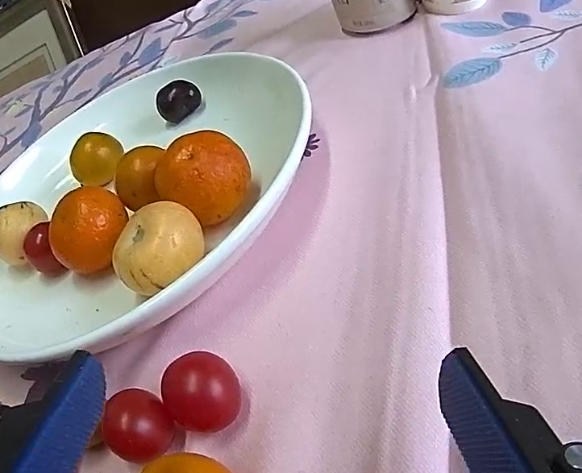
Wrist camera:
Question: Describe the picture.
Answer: A gripper is over a pink tablecloth with a leafy branch pattern, near a white dish of small round fruits in several colours, with more fruits lying on the cloth.

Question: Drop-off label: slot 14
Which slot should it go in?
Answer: Slot 14

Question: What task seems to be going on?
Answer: A gripper seems to be moving small round fruits between a white dish and the table.

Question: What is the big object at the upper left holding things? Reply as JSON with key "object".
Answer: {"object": "white dish"}

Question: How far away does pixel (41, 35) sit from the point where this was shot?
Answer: The range from the camera to pixel (41, 35) is 108.4 centimetres.

